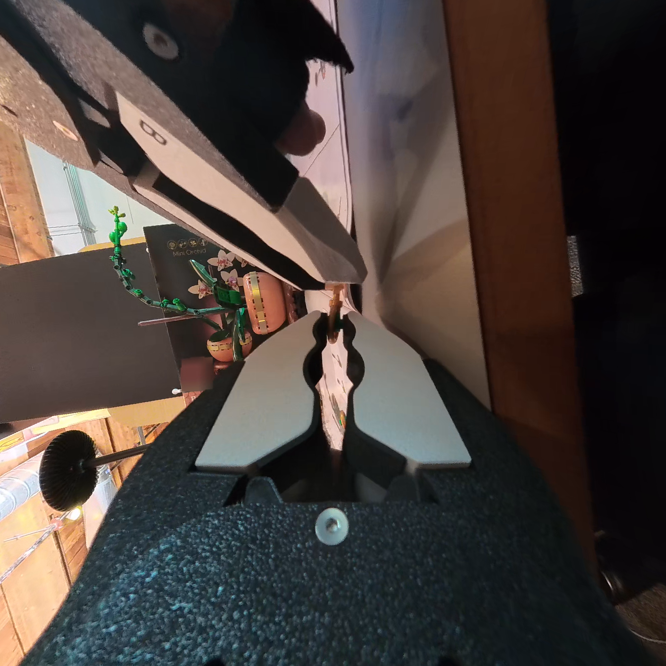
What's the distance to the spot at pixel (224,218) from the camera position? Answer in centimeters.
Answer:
Roughly 11.2 cm
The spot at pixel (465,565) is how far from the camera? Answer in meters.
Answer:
Roughly 0.045 m
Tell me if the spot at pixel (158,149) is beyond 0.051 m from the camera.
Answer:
Yes
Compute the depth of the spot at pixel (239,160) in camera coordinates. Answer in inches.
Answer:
Roughly 2.7 in
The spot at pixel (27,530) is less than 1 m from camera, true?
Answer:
No
